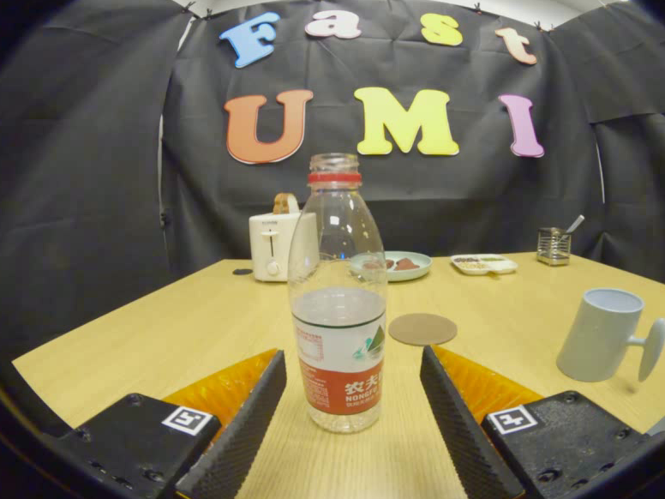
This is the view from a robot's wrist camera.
Question: Which side is the bottle on compared to the small tray at (483, 262) in the image, right or left?
Answer: left

Question: Is the width of the bottle greater than 7 centimeters?
Answer: no

Question: When the round brown coaster at (418, 328) is the comparison point, does the small tray at (483, 262) sit farther from the camera or closer to it?
Answer: farther

